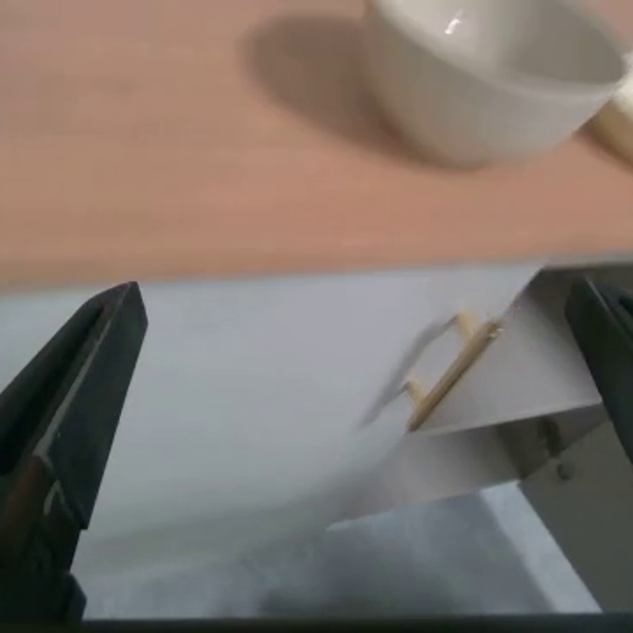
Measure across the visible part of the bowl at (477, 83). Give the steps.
Actual size ≈ 12.9 cm
Opposite edges: (371, 83), (618, 83)
Apparent size = 618 - 371 = 247 px
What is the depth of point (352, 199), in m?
0.294
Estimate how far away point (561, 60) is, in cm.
33.6
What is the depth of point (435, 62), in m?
0.263
